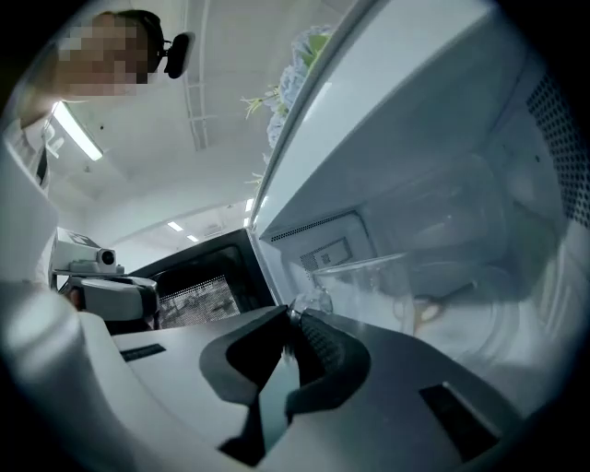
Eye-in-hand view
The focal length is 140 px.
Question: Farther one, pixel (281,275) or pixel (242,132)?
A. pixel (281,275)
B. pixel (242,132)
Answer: B

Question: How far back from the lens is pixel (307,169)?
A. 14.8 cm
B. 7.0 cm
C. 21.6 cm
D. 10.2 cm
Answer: B

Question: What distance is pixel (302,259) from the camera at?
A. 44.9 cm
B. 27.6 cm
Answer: B

